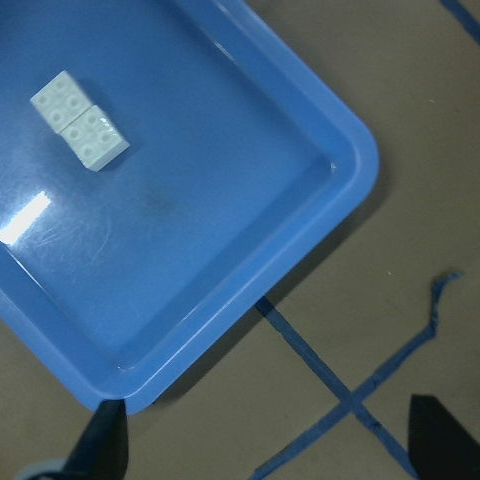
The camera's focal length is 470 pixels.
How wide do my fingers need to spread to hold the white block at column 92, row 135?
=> 3.3 centimetres
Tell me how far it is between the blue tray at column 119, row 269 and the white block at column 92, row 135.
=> 9.8 centimetres
